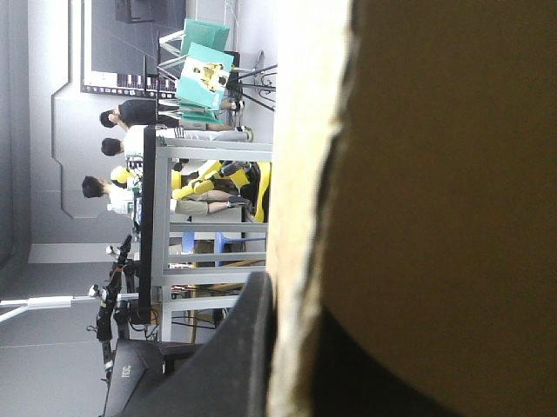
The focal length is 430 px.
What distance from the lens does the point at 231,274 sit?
6.478 ft

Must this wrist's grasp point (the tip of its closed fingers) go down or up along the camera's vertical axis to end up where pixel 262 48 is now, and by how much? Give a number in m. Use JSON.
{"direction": "up", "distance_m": 1.434}

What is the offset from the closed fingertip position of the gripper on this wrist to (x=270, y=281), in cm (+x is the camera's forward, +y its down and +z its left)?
(-1.3, -0.8, 0.3)

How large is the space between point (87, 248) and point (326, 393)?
629.8 centimetres

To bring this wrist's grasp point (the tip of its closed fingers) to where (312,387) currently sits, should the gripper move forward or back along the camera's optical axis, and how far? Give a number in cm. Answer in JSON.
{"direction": "back", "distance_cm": 5.5}

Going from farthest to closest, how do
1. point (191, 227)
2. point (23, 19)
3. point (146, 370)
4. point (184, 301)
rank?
point (23, 19), point (191, 227), point (184, 301), point (146, 370)

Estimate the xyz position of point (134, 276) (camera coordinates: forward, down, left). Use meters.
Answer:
(2.483, 0.515, 0.806)

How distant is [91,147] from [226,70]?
3.025 metres

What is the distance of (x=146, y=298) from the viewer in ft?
6.214

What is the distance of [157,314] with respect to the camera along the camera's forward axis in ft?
6.627

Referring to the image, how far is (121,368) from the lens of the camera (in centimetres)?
153.7

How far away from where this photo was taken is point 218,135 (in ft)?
14.580

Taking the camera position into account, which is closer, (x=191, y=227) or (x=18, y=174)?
(x=191, y=227)

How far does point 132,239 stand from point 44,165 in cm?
356.2

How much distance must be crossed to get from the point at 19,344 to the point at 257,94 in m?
3.277

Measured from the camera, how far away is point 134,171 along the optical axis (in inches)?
123.22

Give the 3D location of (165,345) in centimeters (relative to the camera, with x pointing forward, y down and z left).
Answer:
(160.7, 58.8, 40.4)

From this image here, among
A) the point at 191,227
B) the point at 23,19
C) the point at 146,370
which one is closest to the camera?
the point at 146,370

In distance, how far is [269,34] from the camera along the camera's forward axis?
4161 mm

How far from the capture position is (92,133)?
547.5 centimetres

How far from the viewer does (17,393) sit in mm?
3475

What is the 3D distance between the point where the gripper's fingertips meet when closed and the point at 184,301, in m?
2.002

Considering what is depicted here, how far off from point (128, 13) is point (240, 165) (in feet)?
9.689

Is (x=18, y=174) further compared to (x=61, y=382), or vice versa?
(x=18, y=174)

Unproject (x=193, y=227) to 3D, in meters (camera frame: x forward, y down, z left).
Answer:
(3.023, 0.282, 0.571)

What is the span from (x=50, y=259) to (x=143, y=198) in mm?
4718

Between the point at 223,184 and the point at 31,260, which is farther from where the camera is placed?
the point at 31,260
